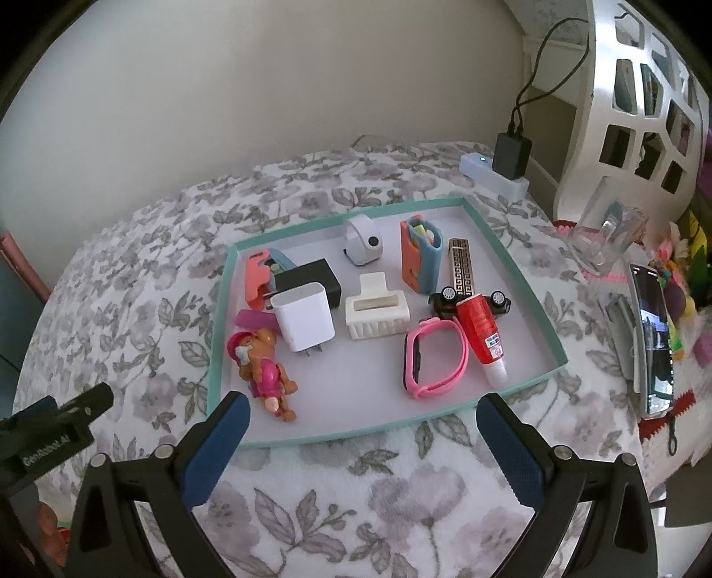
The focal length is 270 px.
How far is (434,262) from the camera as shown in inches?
8.70

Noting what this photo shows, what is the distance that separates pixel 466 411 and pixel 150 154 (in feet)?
2.696

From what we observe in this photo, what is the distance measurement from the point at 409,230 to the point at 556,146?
0.412 meters

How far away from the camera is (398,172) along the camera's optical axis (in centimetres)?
40.6

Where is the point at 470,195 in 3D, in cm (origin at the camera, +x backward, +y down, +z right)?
(-35.5, -17.4, 16.1)

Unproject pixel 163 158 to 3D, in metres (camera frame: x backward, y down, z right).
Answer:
(-0.468, -0.387, -0.492)

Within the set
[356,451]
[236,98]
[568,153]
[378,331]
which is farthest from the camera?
[236,98]

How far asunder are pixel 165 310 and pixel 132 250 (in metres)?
0.281

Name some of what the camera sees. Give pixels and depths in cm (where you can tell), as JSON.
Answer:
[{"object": "phone", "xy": [651, 337]}, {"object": "teal-rimmed tray", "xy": [526, 284], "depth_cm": 22.5}]

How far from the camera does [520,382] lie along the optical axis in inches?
7.87

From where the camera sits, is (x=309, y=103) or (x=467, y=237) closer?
(x=467, y=237)

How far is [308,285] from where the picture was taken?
220 mm

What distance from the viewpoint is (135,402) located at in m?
0.228

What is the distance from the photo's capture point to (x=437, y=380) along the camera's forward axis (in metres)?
0.213

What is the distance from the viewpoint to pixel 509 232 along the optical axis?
306 mm

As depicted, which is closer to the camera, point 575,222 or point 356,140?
point 575,222

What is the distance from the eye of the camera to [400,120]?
18.38 inches

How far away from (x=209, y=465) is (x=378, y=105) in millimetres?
608
